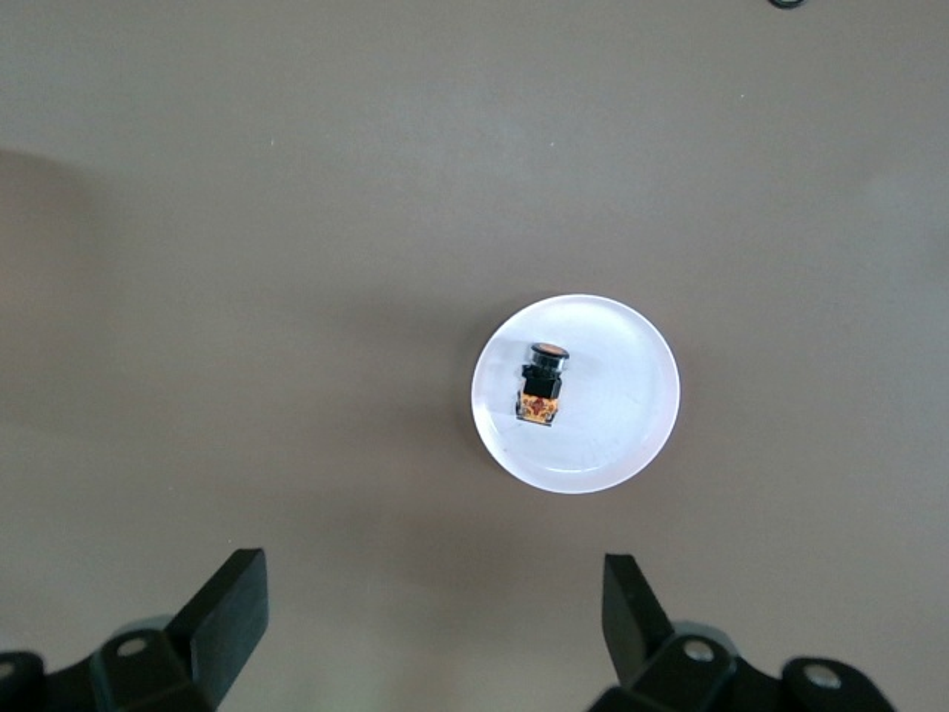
The side-to-side move that centers the gripper on the white plate at (614, 422) is 5.5 inches right.
Along the tool axis, the white plate at (614, 422) sits beyond the tool tip by 14.2 inches.
